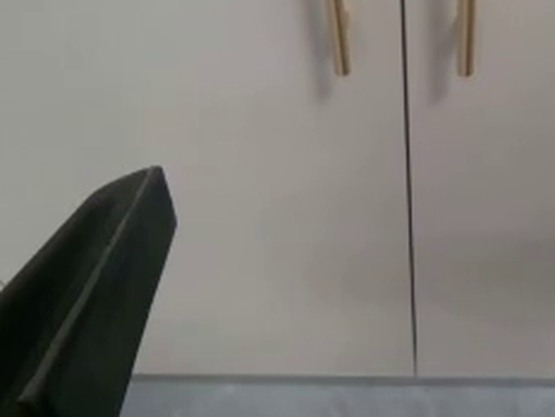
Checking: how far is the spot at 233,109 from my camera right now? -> around 58.0 centimetres
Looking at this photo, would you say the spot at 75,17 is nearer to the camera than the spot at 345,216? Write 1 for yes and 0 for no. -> 1
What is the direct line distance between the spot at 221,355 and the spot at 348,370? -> around 13.6 centimetres
